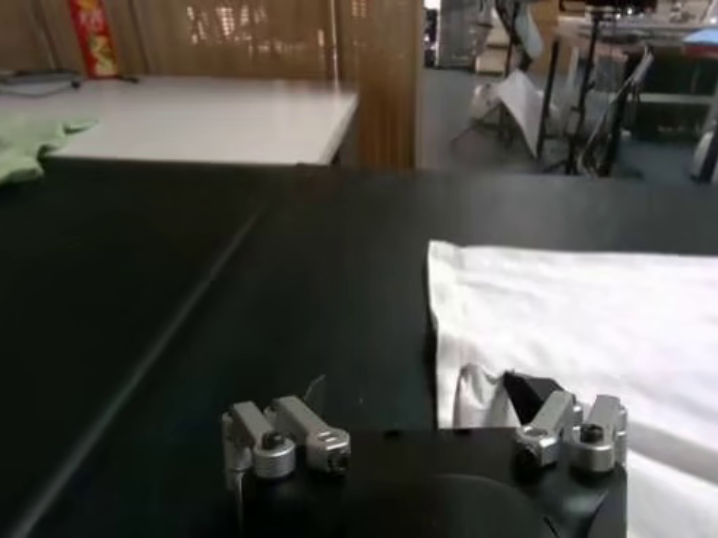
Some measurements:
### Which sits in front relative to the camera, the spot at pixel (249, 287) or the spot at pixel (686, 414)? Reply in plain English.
The spot at pixel (686, 414) is closest.

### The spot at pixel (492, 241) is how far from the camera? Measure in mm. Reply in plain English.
Roughly 420 millimeters from the viewpoint.

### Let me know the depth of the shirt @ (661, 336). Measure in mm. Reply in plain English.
301 millimeters or so.

